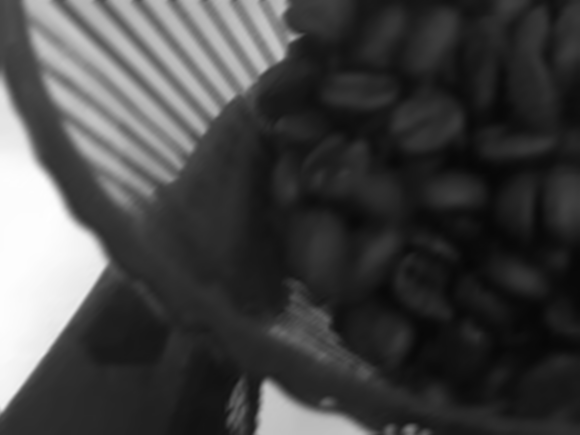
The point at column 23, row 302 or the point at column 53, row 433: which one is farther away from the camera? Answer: the point at column 23, row 302
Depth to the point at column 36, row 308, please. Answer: 0.226 m
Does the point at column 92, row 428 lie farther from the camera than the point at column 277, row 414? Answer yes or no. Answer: no
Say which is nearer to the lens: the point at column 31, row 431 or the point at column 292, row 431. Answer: the point at column 31, row 431
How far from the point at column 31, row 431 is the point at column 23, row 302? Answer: 0.150 m
